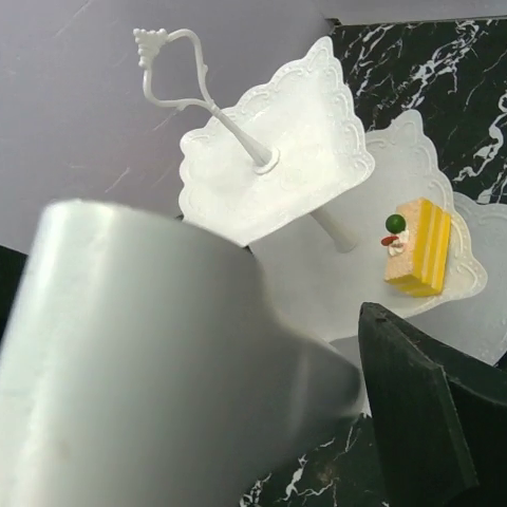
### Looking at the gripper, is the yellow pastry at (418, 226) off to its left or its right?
right

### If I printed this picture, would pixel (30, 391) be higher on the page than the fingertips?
no

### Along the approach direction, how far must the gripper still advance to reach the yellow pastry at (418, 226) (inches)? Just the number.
5.6

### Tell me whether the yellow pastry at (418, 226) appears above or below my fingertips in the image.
above

